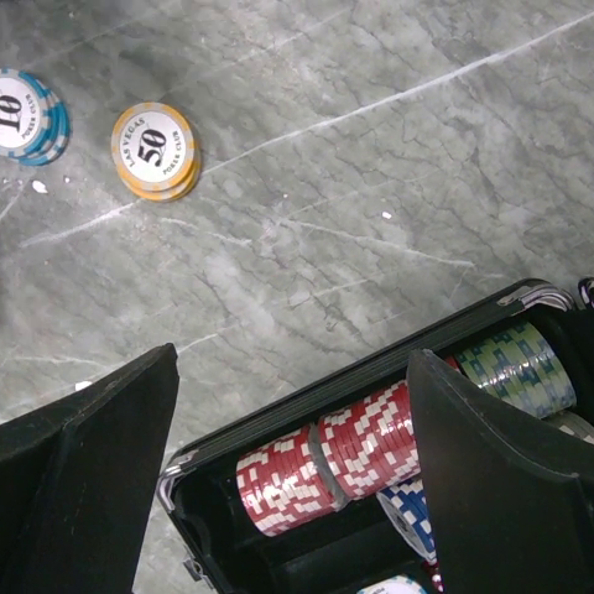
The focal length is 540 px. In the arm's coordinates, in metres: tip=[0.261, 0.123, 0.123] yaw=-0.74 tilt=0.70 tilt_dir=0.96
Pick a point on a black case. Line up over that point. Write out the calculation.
Black case: pixel (342, 551)
Where the gripper would land: (325, 291)
Gap right in the image ~ 0.010 m
Gap up in the image ~ -0.136 m
Image right, in the arm's axes = (cos(yaw), sin(yaw)) = (cos(-0.74), sin(-0.74)) = (0.738, -0.674)
Image up, in the arm's axes = (-sin(yaw), cos(yaw)) = (0.674, 0.738)
Move = gap right * image right + gap up * image up = 0.010 * (0.738, -0.674) + (-0.136) * (0.674, 0.738) = (-0.084, -0.107) m
Target = tip + move = (0.261, 0.123) + (-0.084, -0.107) = (0.177, 0.016) m
Distance to move = sqrt((-0.084)**2 + (-0.107)**2) = 0.136 m
Lined up to begin with (within 0.02 m)? 0.136 >= 0.02, so no
